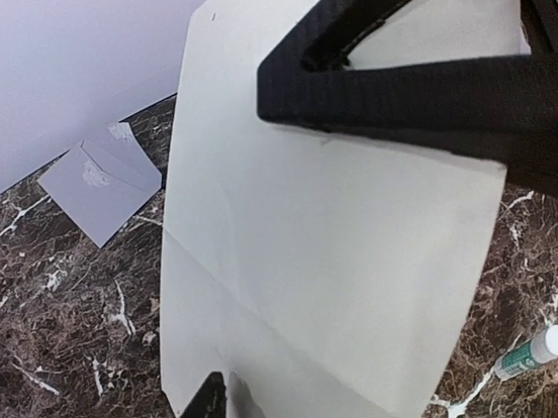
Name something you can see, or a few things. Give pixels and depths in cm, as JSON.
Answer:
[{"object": "letter", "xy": [330, 260], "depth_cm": 6.7}]

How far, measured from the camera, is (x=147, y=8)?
454 millimetres

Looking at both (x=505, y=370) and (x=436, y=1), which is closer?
(x=436, y=1)

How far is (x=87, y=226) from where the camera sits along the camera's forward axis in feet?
1.31

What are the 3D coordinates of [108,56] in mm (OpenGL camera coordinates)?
(-271, 244, -471)

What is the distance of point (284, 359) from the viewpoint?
78mm

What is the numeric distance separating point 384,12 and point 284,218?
1.92 inches

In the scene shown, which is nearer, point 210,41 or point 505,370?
point 210,41

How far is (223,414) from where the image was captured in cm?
7.1

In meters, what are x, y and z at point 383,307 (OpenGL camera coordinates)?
(0.018, -0.017, -0.058)

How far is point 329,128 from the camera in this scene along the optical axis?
2.52 inches

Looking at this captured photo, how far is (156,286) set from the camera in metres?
0.34

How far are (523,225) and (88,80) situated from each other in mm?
648

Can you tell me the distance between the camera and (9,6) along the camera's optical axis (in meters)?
0.33

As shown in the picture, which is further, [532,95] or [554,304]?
[554,304]

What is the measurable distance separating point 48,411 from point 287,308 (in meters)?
0.35

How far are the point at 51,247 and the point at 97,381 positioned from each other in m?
0.20

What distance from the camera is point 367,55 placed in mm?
63
